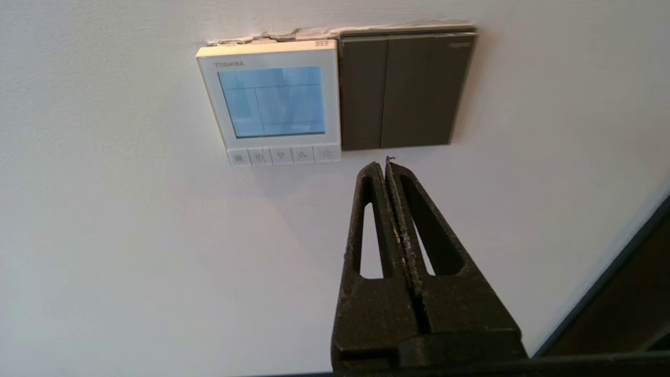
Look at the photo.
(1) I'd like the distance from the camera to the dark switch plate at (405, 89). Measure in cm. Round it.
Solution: About 23cm.
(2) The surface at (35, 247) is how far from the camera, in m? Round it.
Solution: About 0.35m.
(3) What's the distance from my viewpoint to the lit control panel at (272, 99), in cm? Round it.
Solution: About 23cm.
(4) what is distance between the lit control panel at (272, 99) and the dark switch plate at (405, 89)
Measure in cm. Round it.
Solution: About 9cm.
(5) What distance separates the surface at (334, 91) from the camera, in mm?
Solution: About 226mm.
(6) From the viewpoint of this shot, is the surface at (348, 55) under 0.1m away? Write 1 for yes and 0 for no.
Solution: 0
